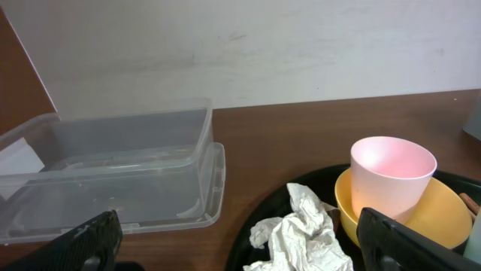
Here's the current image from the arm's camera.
- Is the shallow black tray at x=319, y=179 sitting left or right of the fingertips?
= right
- How far is the yellow saucer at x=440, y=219 laterally from where the fingertips are in centimeters? A rough figure will do.
= right by 20
- Measured only along the gripper's pointing direction, how far away from the fingertips is the shallow black tray in centimeters? A rough figure will do. Just the number.
= 21
- For alignment with the napkin at x=304, y=248, how should the TCP move sideways and vertically in the tool frame in centimeters? A rough figure will do.
= right by 6, down by 12
- Is the napkin at x=304, y=248 beyond where the jaws end up after a 17 cm advance along their pointing direction?
= no
- Project the fingertip-to-yellow saucer vector onto the approach axis: how long is it in centimeters? A rough figure will do. Just the number.
= 11
